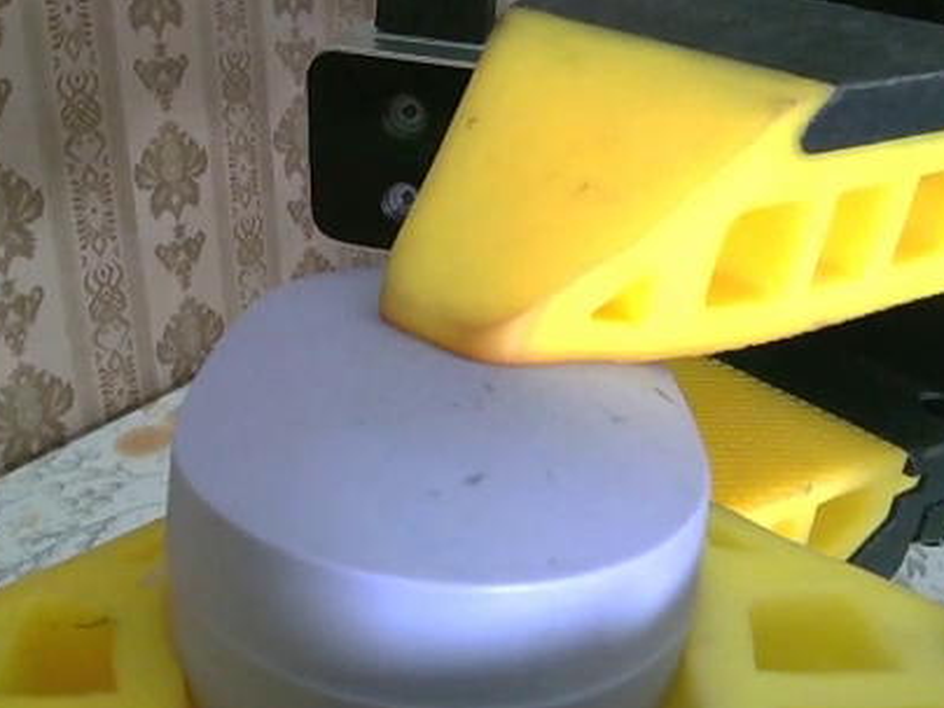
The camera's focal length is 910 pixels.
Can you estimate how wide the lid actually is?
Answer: About 0.036 m
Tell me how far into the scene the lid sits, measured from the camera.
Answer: About 0.054 m
